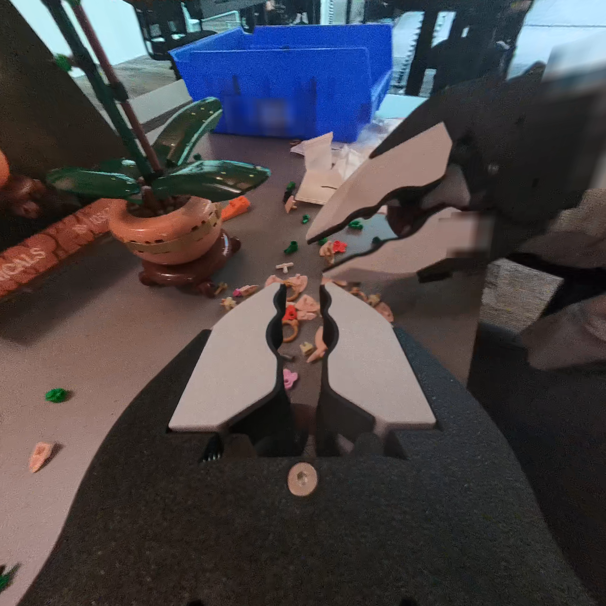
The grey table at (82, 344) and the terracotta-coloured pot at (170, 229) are 4.8 inches apart.
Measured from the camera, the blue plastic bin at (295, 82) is 13.4 inches away.
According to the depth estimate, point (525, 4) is 42.1 inches from the camera.
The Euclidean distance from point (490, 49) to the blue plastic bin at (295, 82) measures 70.3 inches.
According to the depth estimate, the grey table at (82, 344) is 8.0 inches from the camera.
